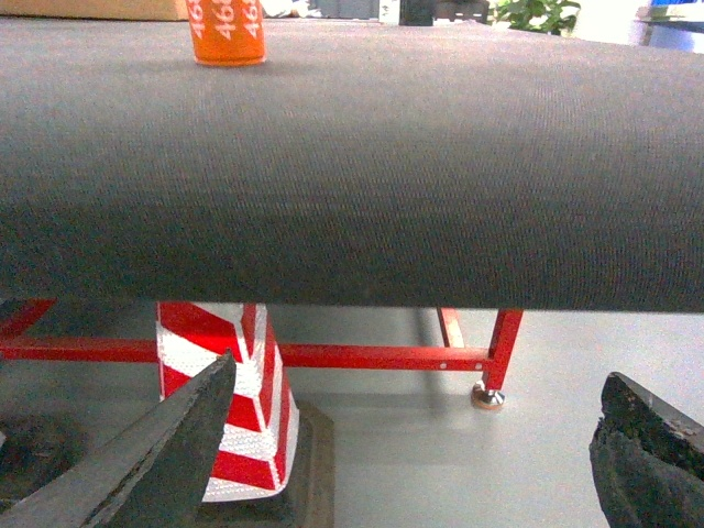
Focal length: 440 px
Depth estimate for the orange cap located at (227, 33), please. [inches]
About 10.8 in
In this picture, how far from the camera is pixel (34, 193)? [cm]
About 16.0 cm
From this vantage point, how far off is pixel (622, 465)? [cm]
About 8.7 cm
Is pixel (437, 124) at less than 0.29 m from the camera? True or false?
True
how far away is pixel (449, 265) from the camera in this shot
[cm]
About 16.2 cm
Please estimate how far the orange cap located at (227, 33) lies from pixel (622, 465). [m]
About 0.299 m
